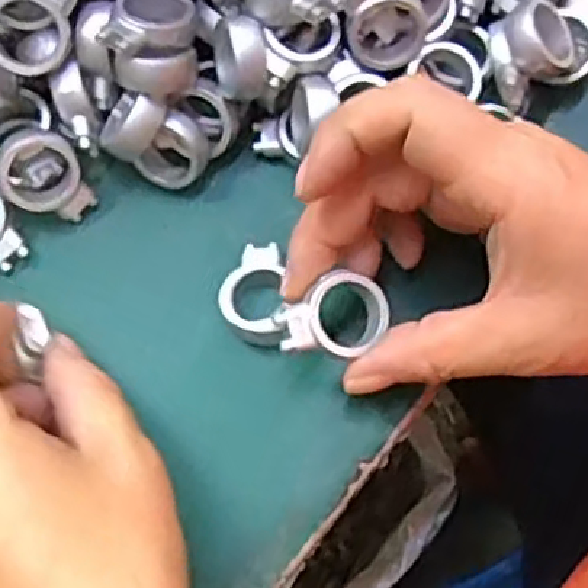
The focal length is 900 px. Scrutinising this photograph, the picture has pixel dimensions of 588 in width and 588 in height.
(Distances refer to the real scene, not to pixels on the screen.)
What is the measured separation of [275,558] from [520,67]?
177 millimetres

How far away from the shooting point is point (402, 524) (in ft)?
1.467

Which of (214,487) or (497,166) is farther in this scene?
(214,487)

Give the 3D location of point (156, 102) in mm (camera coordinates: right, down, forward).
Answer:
(-44, -61, 292)

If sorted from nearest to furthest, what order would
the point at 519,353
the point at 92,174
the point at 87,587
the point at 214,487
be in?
the point at 87,587 → the point at 519,353 → the point at 214,487 → the point at 92,174

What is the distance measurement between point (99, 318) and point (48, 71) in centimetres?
8.2

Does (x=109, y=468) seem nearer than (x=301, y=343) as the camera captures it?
Yes

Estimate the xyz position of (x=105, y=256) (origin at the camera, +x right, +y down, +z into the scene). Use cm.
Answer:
(-6.5, -1.3, 31.2)

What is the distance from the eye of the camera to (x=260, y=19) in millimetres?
289

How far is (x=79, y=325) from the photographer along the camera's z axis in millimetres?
306

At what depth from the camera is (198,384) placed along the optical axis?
29.8 cm

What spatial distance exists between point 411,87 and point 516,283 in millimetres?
60

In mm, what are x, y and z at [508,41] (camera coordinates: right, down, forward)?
(72, -84, 298)

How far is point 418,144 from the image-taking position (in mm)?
232

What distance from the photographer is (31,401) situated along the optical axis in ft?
0.899

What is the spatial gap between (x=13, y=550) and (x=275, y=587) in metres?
0.096

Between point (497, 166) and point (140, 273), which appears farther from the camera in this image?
point (140, 273)

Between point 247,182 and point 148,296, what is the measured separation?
0.053m

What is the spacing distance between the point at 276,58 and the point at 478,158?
0.090 meters

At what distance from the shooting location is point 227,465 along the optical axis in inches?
11.41

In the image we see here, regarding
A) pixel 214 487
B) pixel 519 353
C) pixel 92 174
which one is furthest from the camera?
pixel 92 174

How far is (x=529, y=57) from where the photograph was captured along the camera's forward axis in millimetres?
292

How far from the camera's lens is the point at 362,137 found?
0.234 meters
